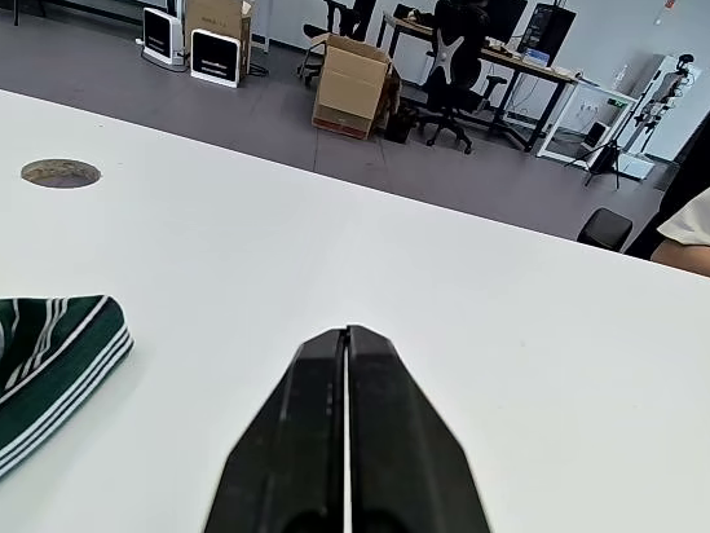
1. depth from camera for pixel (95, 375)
Approximately 187 mm.
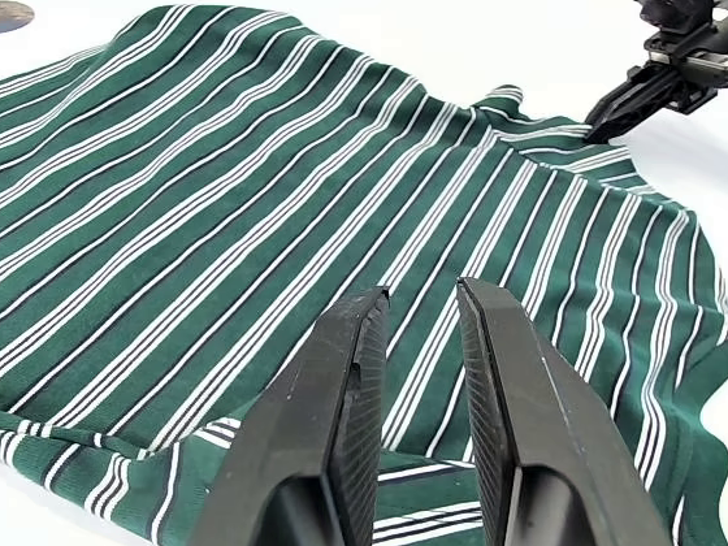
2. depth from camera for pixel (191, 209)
Approximately 259 mm.
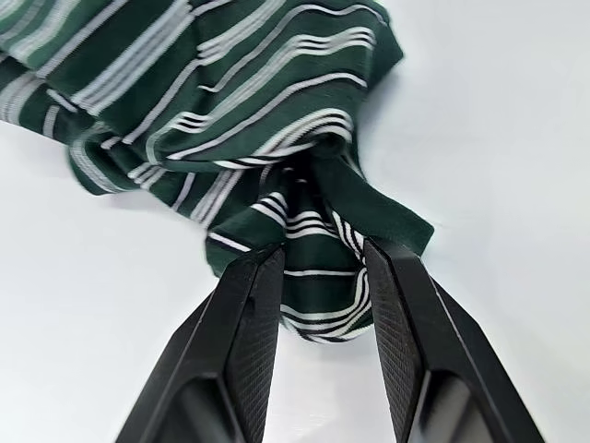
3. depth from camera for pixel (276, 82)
Approximately 123 mm.
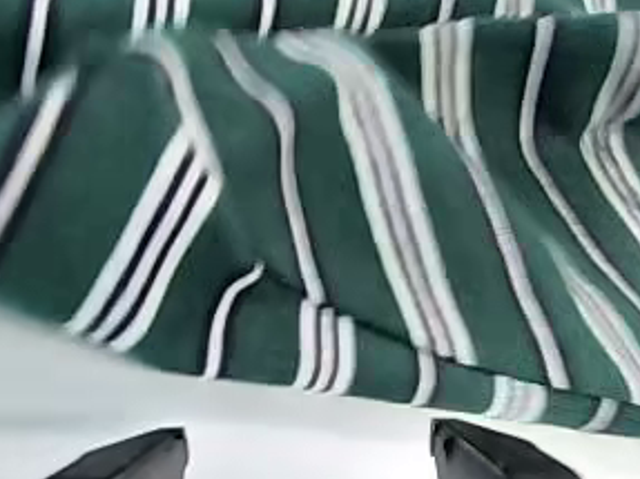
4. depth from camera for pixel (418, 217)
Approximately 149 mm.
